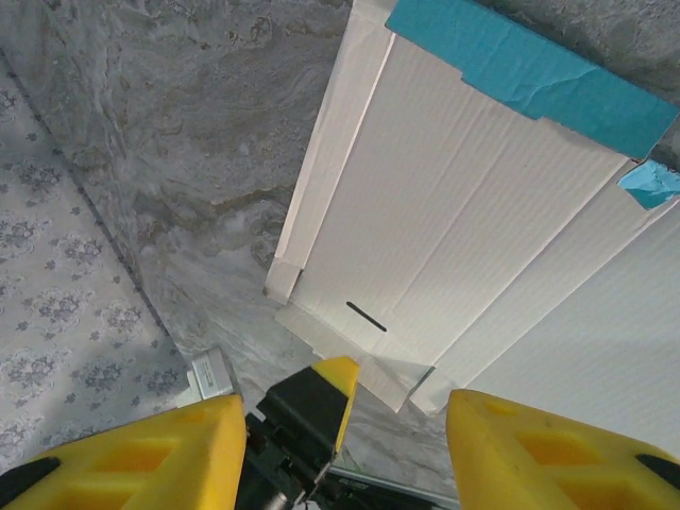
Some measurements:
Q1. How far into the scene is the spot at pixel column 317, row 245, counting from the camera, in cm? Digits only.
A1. 34.3

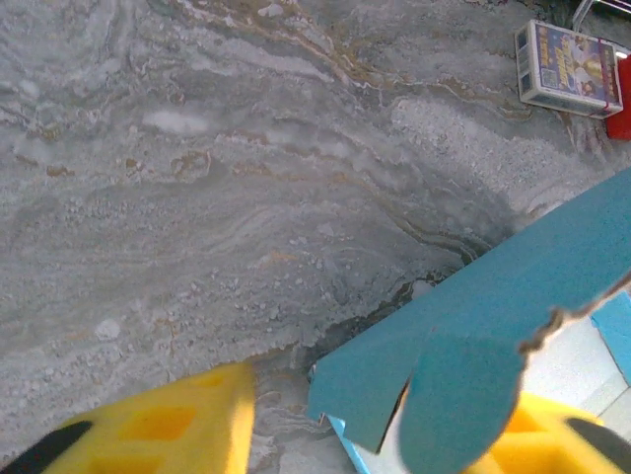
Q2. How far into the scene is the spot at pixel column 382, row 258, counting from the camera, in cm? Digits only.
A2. 24.1

